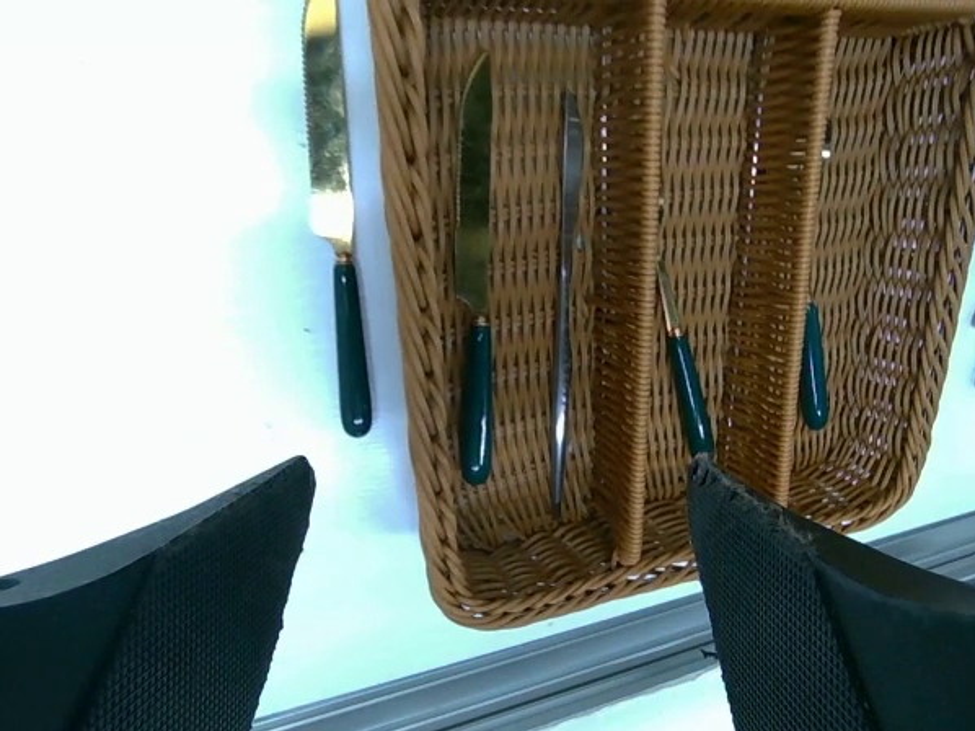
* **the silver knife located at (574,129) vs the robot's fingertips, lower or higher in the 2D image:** higher
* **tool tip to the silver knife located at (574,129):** 19.8 cm
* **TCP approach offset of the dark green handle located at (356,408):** 10.3 cm
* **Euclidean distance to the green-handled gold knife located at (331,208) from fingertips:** 17.5 cm
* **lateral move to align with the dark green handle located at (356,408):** 7.2 cm left
